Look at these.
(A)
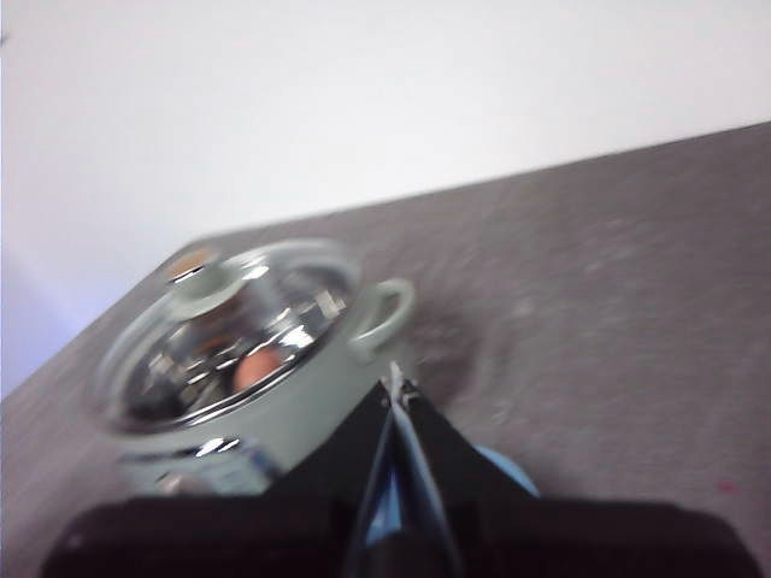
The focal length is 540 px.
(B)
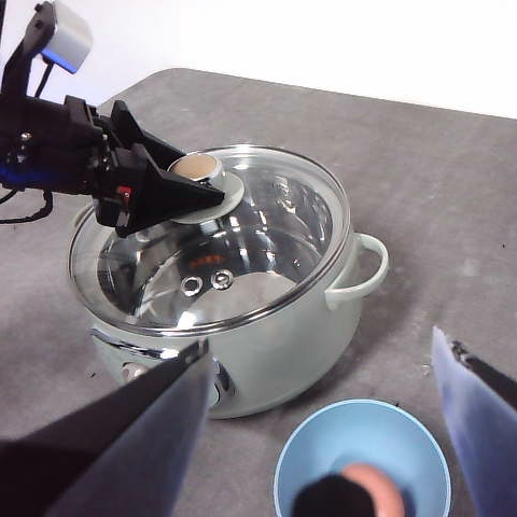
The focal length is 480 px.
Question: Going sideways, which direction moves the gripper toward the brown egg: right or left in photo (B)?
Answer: right

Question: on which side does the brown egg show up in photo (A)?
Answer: left

